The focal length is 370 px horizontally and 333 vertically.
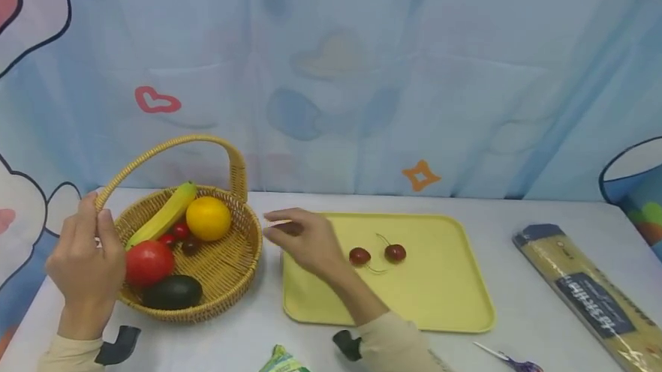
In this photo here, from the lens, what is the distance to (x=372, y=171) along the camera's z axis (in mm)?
709

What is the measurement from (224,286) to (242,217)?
5.21 inches

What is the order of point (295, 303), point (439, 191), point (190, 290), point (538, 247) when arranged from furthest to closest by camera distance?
1. point (439, 191)
2. point (538, 247)
3. point (295, 303)
4. point (190, 290)

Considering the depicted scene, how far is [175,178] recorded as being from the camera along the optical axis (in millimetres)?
674

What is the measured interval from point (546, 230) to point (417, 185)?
0.209 metres

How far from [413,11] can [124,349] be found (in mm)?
562

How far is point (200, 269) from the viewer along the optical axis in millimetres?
597

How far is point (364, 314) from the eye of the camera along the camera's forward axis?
0.442 meters

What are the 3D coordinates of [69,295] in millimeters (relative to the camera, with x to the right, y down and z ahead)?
(-280, 134, 352)

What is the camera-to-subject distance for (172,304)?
49.8 centimetres

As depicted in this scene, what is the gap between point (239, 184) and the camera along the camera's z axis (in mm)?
584

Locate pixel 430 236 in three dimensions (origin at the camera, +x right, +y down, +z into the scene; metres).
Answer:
(0.167, 0.097, 0.699)

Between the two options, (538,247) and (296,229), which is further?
(538,247)

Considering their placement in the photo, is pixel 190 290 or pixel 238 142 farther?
pixel 238 142

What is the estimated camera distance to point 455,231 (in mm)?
708

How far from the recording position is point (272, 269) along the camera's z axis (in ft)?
2.033

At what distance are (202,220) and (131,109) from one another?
231 mm

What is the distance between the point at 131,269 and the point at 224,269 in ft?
0.497

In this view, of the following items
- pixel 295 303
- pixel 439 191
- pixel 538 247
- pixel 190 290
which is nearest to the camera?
pixel 190 290

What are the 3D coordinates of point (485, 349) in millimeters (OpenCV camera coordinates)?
(203, 247, 564)

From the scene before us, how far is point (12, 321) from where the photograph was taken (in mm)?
509

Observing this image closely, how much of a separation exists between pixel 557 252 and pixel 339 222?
0.336 metres
